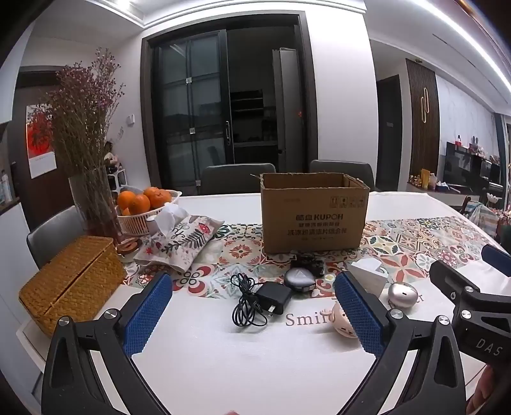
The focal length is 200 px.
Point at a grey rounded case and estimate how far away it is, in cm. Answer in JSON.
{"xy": [298, 277], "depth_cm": 32.0}
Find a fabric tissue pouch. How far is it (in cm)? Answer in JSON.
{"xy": [178, 243], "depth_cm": 38.8}
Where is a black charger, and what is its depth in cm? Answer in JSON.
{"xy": [274, 297], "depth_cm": 28.0}
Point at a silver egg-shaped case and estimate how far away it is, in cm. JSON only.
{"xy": [402, 295], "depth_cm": 23.7}
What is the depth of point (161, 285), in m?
0.096
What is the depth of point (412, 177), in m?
2.113
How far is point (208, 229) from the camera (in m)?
0.483
